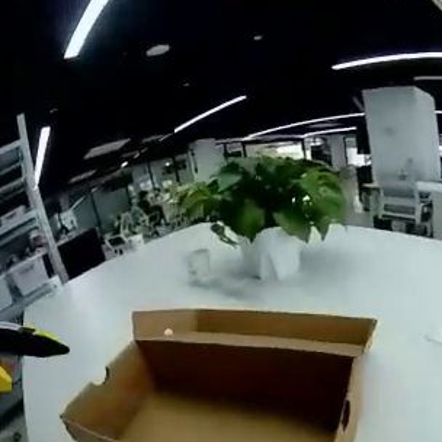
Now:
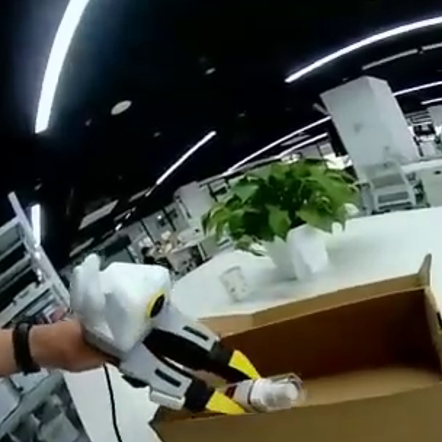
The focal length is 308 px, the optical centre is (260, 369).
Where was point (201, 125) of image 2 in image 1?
[233, 87]
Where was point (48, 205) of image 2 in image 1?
[58, 130]
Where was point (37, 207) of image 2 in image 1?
[47, 129]
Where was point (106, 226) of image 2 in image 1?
[112, 161]
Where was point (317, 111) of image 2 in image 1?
[354, 104]
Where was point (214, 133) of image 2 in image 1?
[244, 97]
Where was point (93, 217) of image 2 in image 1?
[101, 150]
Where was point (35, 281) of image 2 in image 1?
[25, 205]
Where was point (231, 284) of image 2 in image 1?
[195, 265]
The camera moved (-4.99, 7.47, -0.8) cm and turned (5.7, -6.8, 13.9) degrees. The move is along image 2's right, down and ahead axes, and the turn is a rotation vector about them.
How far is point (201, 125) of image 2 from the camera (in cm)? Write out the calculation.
In image 1: (233, 87)
Lens distortion: too large to triangulate
Estimated depth: about 366.5 cm
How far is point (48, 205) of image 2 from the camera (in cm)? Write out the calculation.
In image 1: (58, 130)
Lens distortion: too large to triangulate
Estimated depth: about 314.6 cm
